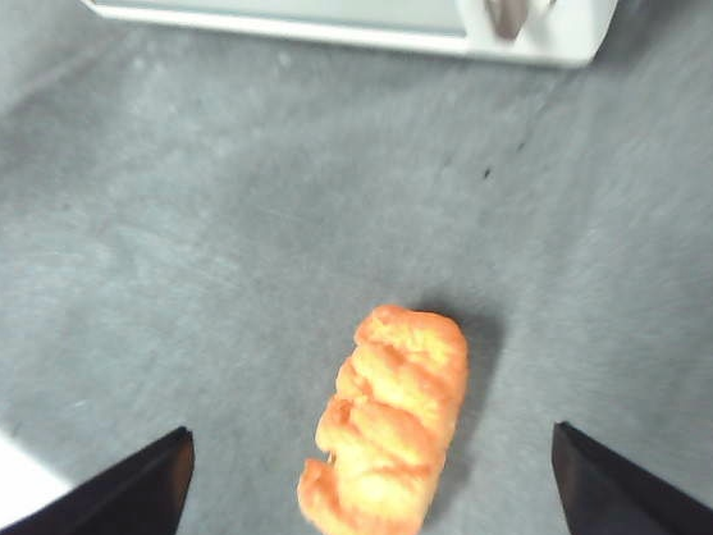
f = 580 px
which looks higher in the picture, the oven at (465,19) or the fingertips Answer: the oven at (465,19)
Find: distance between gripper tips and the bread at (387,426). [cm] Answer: 12.5
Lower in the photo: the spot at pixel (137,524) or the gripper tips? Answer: the spot at pixel (137,524)
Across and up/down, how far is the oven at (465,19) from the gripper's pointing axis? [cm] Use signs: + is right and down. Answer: [4.4, -10.0]
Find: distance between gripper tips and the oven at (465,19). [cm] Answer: 23.5
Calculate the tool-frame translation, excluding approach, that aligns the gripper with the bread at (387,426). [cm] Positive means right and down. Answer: [0.6, 6.5]
